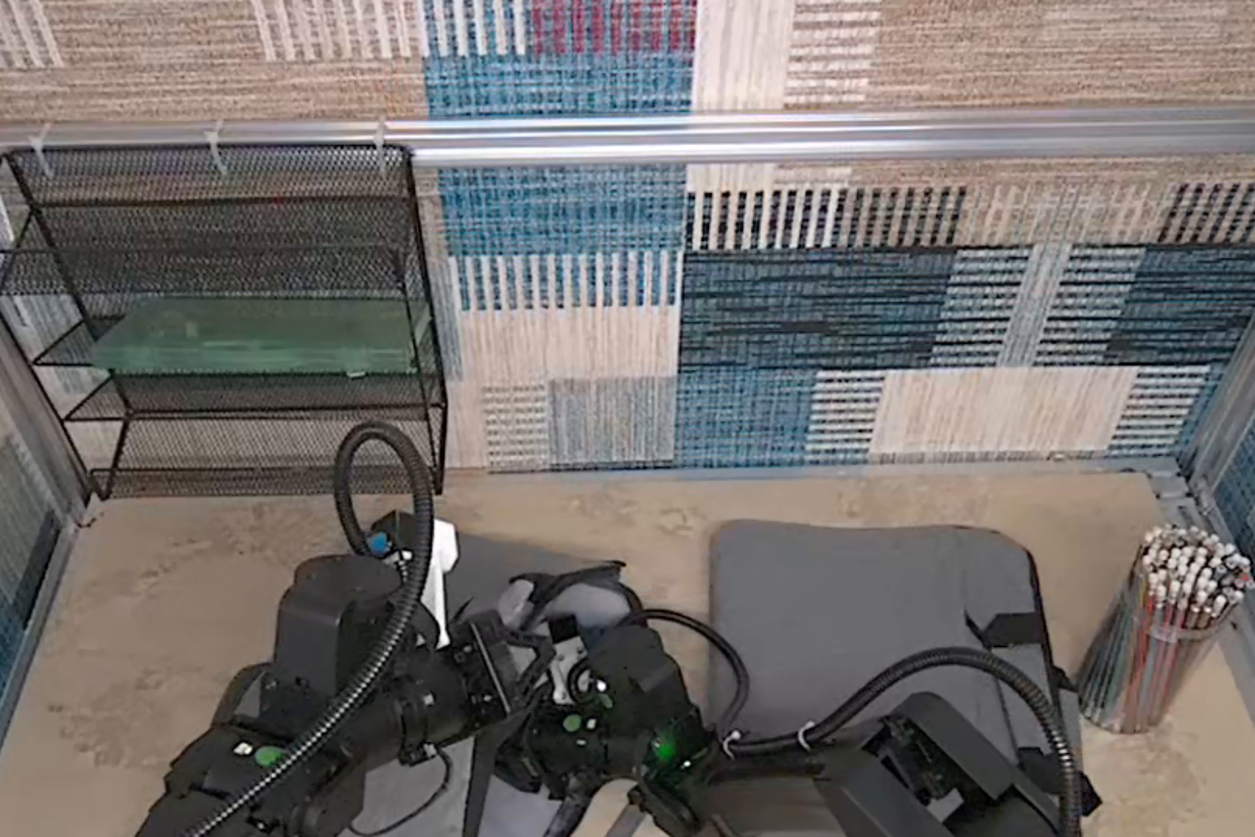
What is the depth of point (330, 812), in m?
0.60
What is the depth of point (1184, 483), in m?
1.25
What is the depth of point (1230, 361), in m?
1.17
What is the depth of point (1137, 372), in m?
1.19
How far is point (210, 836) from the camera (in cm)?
53.3
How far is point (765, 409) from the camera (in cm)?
122.1
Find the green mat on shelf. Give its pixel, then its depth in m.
(151, 336), 1.004 m
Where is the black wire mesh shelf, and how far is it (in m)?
(188, 308), 1.033 m
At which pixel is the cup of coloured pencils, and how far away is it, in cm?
(1185, 584), 89.9 cm
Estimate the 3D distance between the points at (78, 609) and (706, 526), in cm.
62.1
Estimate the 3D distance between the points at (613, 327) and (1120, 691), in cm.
56.4
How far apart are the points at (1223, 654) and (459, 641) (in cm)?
75.0
